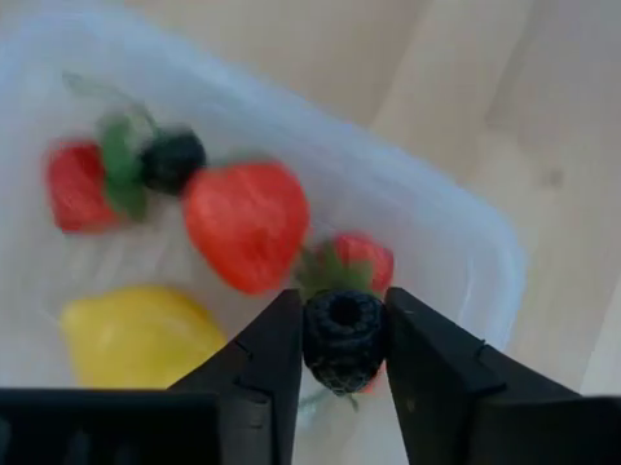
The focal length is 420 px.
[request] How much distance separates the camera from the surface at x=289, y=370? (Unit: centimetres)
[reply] Somewhere near 7.6 centimeters.
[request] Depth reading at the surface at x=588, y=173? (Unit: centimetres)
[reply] Around 21.1 centimeters.
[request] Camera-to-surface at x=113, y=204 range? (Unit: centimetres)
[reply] The camera is 14.0 centimeters from the surface at x=113, y=204.
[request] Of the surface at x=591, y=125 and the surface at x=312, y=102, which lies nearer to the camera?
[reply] The surface at x=312, y=102, it seems.
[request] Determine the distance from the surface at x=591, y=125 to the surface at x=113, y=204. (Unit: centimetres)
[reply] Around 22.5 centimeters.
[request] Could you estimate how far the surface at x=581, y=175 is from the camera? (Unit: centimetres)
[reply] 21.0 centimeters.
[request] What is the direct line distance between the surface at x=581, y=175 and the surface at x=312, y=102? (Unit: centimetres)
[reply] Close to 13.8 centimeters.
